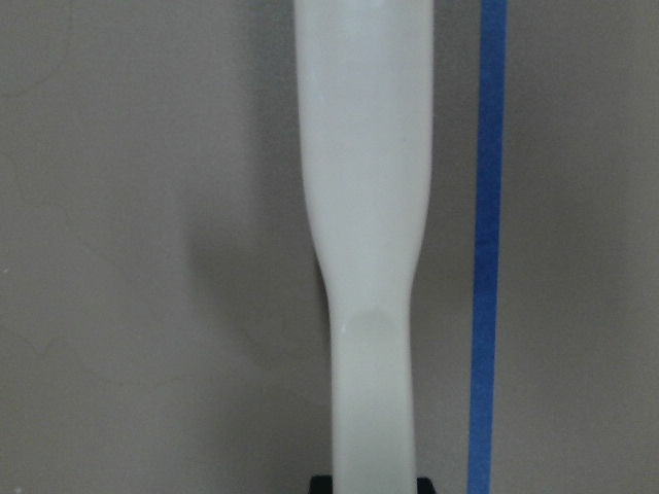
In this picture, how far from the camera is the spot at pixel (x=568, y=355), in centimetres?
20.0 centimetres
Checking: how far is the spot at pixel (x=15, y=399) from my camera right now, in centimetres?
21.1 centimetres
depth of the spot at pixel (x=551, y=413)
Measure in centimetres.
20.3 centimetres
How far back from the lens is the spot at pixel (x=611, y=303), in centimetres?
19.6 centimetres
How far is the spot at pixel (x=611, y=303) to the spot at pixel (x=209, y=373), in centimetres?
17.1 centimetres
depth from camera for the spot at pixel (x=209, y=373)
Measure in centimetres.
20.6 centimetres
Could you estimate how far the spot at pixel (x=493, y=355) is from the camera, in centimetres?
20.1 centimetres
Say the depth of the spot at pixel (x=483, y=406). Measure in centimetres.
20.4 centimetres
